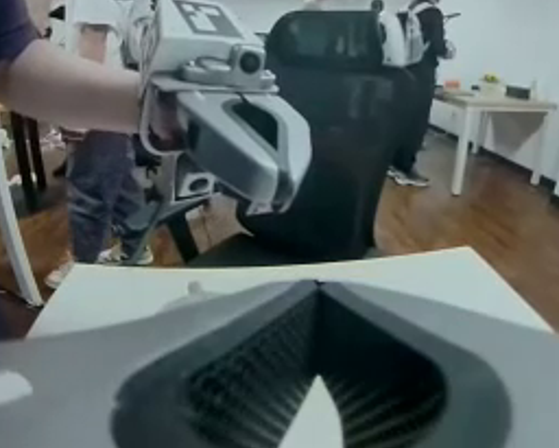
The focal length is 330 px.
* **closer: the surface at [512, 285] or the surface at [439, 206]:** The surface at [512, 285].
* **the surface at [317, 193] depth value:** 0.88 metres.
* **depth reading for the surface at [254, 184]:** 0.18 metres.
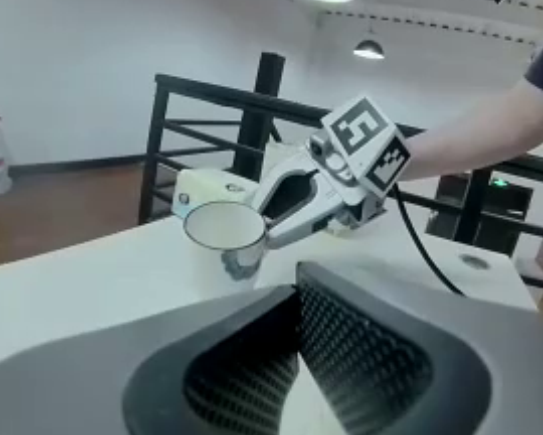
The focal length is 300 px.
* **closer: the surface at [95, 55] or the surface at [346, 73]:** The surface at [95, 55].
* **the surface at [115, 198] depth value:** 2.14 metres.
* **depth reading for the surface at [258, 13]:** 2.97 metres.
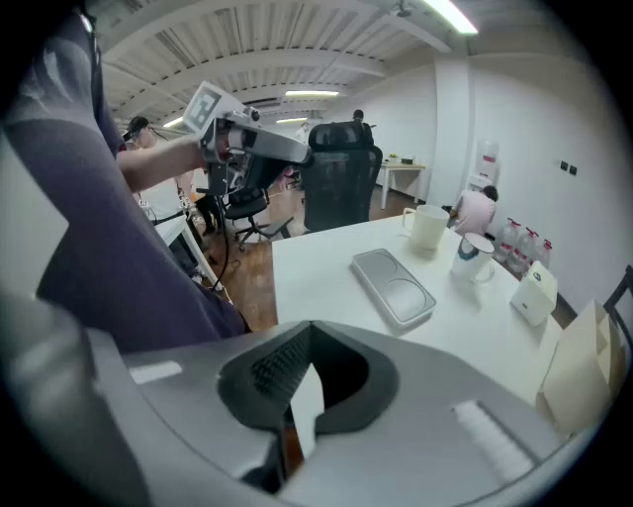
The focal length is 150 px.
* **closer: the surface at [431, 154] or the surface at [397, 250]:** The surface at [397, 250].
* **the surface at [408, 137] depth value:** 2.05 metres.
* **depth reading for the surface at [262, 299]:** 1.13 metres.
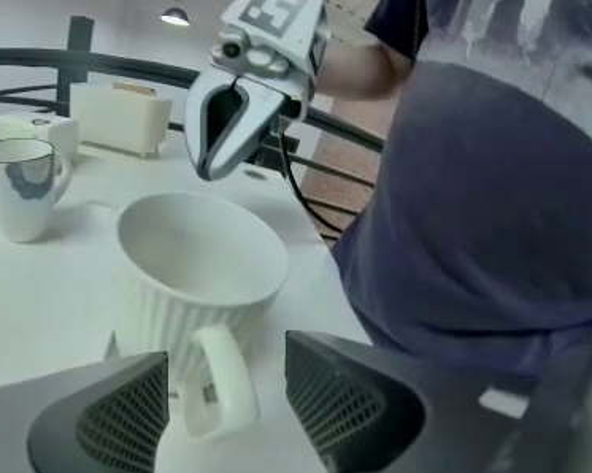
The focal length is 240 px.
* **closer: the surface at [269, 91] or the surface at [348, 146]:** The surface at [269, 91].
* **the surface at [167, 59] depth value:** 2.72 metres.
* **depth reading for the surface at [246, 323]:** 0.10 metres.
